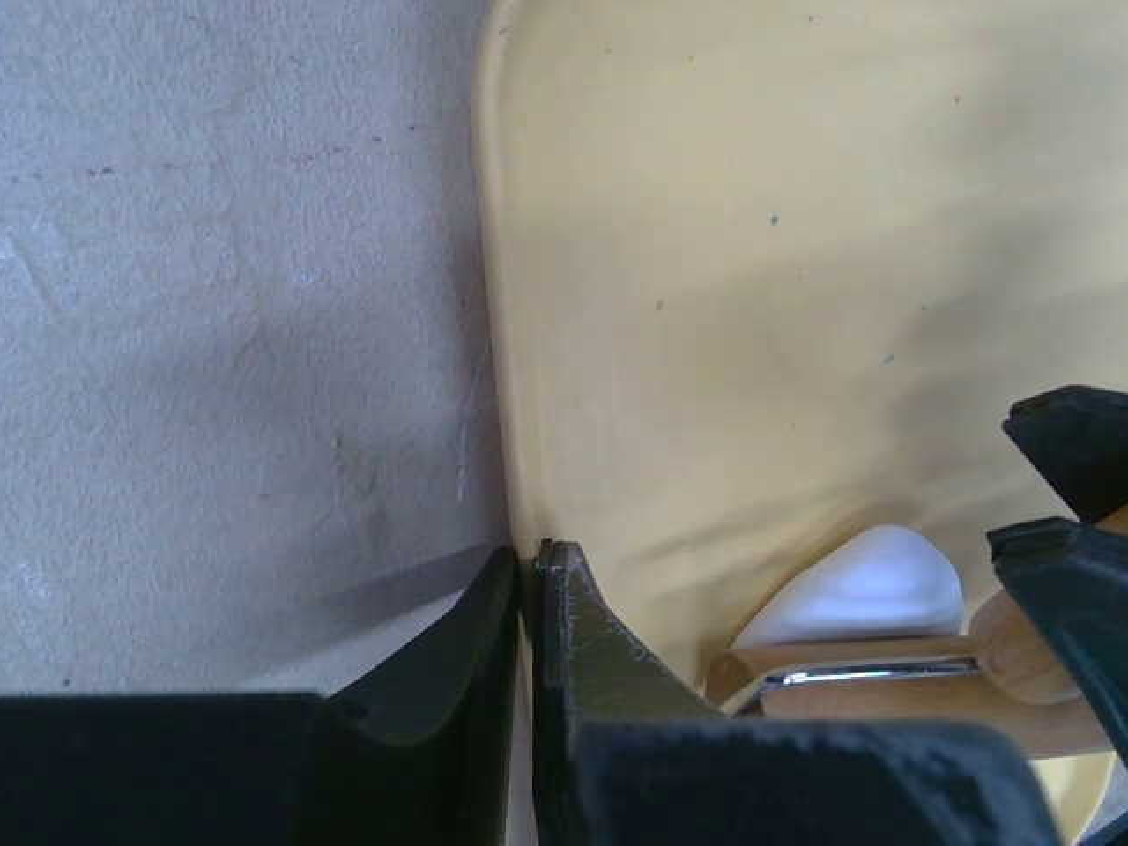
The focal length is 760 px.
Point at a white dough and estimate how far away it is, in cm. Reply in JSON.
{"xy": [878, 591], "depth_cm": 18.9}
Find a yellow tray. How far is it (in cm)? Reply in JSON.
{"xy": [862, 215], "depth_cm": 16.2}
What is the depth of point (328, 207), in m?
0.12
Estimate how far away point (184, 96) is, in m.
0.11
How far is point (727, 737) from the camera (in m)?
0.03
